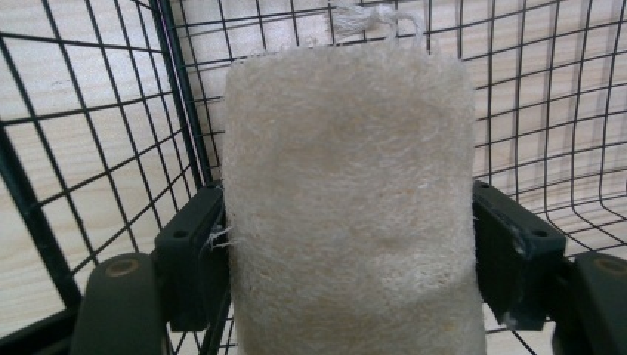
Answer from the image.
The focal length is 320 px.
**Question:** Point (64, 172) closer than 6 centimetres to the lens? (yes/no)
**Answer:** no

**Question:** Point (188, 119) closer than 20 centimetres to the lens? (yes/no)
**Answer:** yes

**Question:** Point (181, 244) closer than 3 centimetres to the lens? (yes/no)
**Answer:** no

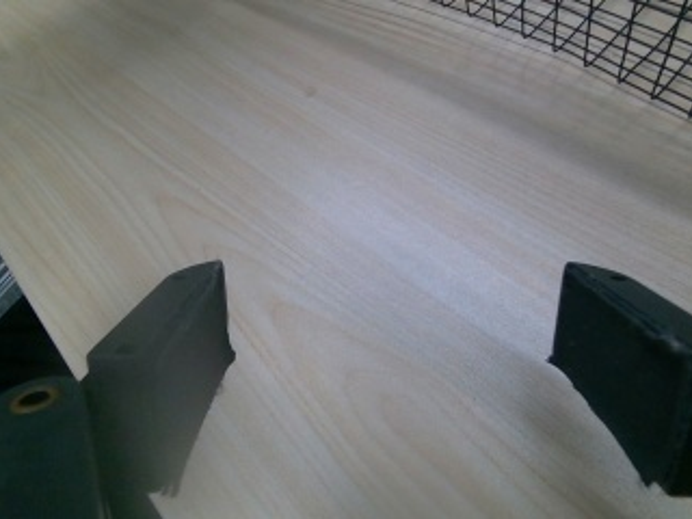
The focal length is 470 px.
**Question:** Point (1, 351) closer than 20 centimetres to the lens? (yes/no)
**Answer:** no

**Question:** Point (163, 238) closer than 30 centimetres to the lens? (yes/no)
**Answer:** yes

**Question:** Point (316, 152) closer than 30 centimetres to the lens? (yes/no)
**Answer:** yes

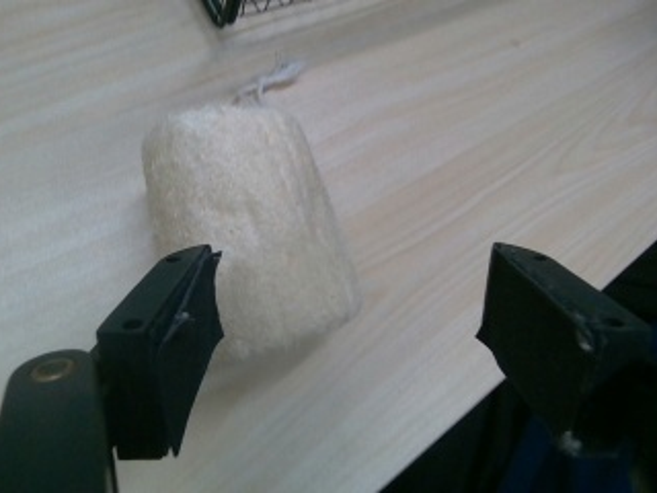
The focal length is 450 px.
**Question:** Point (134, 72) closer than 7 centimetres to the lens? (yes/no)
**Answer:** no

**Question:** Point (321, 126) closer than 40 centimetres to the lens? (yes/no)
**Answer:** yes

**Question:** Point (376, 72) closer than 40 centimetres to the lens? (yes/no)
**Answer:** yes

